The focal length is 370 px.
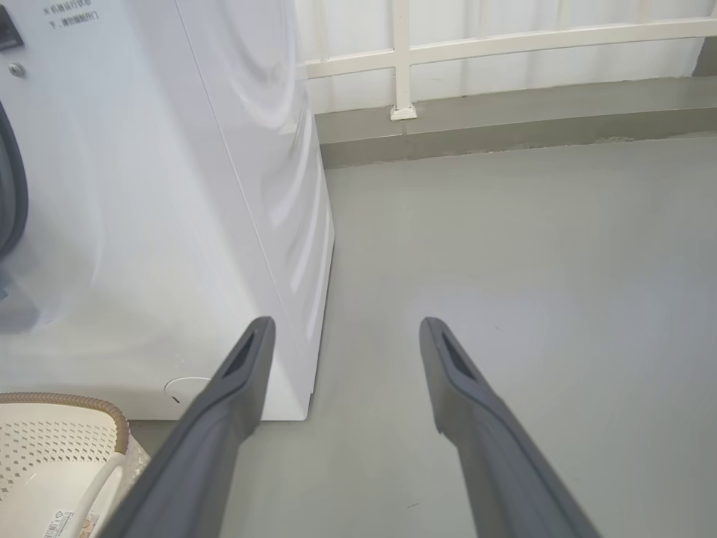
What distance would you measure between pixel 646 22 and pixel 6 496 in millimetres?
1497

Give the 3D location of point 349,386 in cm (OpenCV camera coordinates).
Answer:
(-1.1, 16.1, 50.1)

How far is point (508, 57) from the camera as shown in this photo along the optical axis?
3.103 feet

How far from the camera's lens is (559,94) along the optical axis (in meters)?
0.966

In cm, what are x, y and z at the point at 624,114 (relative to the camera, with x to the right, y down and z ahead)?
(60.9, -35.3, 84.8)

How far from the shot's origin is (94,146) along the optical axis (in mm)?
213

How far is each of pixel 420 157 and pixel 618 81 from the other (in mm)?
580

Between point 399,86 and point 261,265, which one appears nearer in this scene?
point 261,265

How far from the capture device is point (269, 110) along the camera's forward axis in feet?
1.147

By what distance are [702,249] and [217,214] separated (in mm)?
738

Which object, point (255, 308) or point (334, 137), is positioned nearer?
point (255, 308)

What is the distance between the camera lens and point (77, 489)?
43.6 cm

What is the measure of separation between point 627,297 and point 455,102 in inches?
27.15

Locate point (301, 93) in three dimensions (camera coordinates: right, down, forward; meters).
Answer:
(-0.079, -0.244, 0.500)

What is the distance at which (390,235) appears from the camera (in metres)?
0.727

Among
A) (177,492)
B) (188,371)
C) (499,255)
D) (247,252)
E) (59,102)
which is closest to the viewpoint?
(177,492)

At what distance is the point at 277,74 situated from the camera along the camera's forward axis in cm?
37.6

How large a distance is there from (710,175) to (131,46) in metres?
0.994

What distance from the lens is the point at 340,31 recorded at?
0.846 meters

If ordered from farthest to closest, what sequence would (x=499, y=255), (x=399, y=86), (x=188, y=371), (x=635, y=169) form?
(x=399, y=86) → (x=635, y=169) → (x=499, y=255) → (x=188, y=371)

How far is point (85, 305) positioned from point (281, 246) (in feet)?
0.618

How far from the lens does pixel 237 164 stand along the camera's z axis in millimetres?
276

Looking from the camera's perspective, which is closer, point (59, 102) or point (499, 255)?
point (59, 102)
